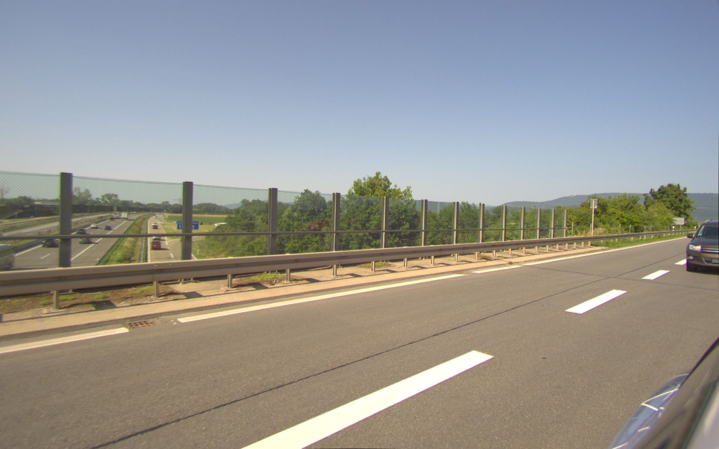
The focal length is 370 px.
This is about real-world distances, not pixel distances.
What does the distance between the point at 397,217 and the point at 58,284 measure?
31.0m

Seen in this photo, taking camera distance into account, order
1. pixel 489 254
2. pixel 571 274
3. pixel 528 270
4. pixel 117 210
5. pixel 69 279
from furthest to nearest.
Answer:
pixel 489 254, pixel 528 270, pixel 571 274, pixel 117 210, pixel 69 279

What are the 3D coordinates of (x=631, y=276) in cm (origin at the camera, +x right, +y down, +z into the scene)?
(764, 150, 1027)

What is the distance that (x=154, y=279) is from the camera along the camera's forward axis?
6.12m

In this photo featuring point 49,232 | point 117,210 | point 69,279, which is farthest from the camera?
point 117,210

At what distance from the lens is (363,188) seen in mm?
36595

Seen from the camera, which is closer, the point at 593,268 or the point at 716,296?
the point at 716,296

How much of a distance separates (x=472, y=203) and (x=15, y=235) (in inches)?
1744

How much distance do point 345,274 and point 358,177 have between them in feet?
97.4

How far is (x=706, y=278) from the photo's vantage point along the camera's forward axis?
399 inches

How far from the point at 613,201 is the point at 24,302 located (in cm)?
4029

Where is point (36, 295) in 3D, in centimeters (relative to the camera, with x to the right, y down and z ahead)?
(-531, 121, 621)

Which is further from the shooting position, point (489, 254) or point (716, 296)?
point (489, 254)

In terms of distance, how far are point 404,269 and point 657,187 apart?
276ft

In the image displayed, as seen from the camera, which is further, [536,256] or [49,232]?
[536,256]

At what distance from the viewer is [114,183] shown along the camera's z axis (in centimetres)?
692

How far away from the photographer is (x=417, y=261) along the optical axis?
11969 mm

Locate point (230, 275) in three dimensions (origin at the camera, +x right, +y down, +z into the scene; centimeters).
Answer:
(-246, 105, 738)

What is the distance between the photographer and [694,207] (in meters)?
70.4

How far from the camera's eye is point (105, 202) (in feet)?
22.4

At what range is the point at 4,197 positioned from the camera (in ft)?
19.4

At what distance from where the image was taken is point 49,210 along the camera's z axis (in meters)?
6.30

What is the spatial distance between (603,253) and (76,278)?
2031 cm
